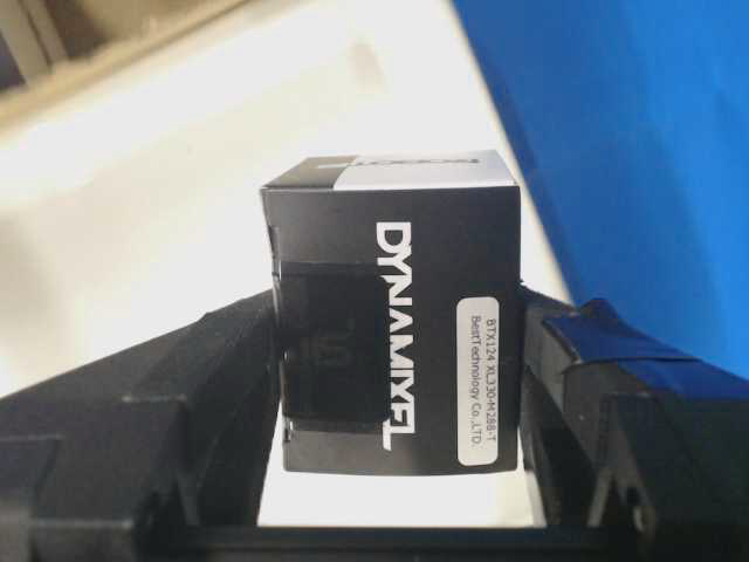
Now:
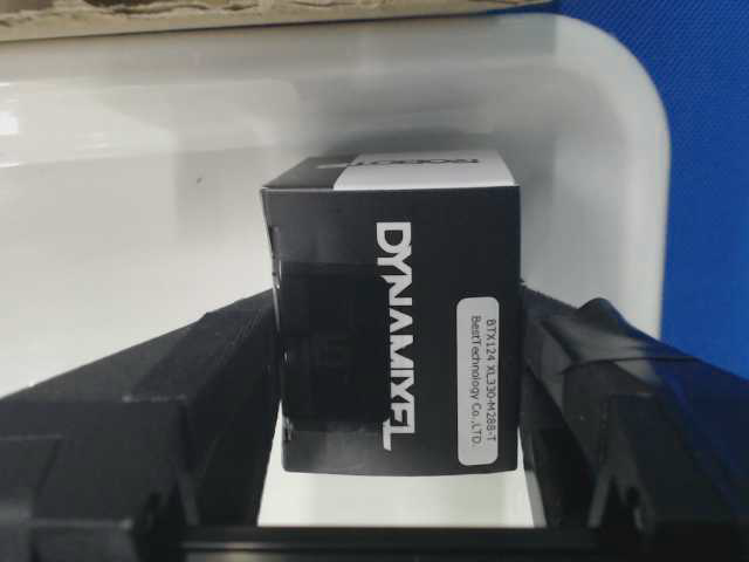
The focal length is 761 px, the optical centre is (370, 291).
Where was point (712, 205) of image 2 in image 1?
[538, 34]
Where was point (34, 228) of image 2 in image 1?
[104, 221]
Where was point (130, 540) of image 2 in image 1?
on the gripper
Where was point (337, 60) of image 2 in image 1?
[226, 44]
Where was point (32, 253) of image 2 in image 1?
[108, 237]
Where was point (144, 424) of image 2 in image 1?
on the gripper
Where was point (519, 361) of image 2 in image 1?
on the gripper
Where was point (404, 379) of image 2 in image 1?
moved
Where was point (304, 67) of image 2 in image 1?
[209, 56]
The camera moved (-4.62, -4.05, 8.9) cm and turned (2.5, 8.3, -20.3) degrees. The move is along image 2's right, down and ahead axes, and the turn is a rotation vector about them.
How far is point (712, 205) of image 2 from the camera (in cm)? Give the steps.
Same point in image 1: (538, 34)
Lens distortion: small
Corrected for the turn = (538, 34) rotated by (-2.5, -8.3, 20.3) degrees = (495, 129)
Shift in x = 495 − 712 = -217 px
Pixels from centre = 495 − 370 = 125 px
Depth = (focal length × move right − pixels from centre × move ahead) / shift = (761 × (-4.62) − 125 × 8.9) / (-217) = (-3515.82 − 1112.5) / (-217) = -4628.32 / (-217) = 21.3 cm
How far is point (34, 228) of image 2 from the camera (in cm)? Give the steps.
Same point in image 1: (104, 221)
Lens distortion: small
Corrected for the turn = (104, 221) rotated by (-2.5, -8.3, 20.3) degrees = (16, 138)
Shift in y = 138 − 228 = -90 px
Pixels from centre = 138 − 291 = -153 px
Depth = (focal length × move down − pixels from centre × move ahead) / shift = (761 × (-4.05) − (-153) × 8.9) / (-90) = (-3082.05 − (-1361.7)) / (-90) = -1720.35 / (-90) = 19.1 cm
